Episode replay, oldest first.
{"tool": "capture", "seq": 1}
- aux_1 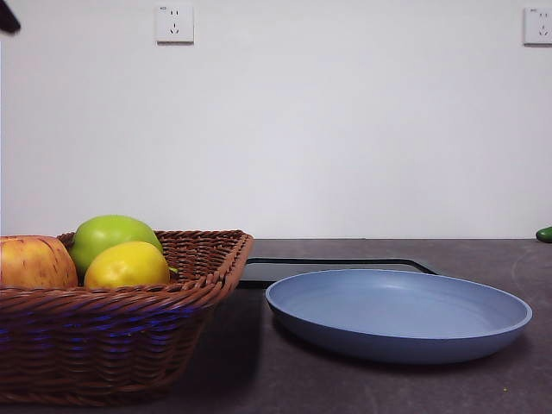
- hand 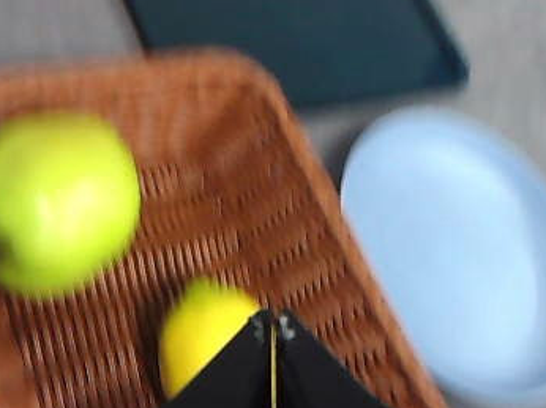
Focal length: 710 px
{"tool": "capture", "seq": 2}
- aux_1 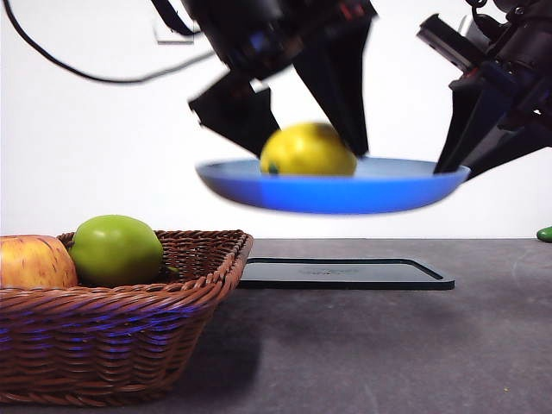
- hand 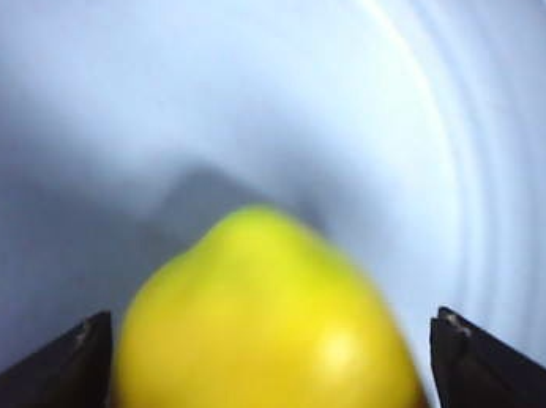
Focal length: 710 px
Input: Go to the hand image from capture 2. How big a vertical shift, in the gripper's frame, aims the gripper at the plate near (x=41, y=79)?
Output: up 3.6 centimetres
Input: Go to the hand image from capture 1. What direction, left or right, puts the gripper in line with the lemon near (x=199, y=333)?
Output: left
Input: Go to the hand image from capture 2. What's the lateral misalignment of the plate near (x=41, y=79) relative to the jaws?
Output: left 5.6 centimetres
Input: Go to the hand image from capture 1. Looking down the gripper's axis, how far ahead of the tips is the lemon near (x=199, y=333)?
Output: roughly 15.3 centimetres
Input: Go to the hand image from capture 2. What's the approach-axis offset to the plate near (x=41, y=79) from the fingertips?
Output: roughly 5.7 centimetres
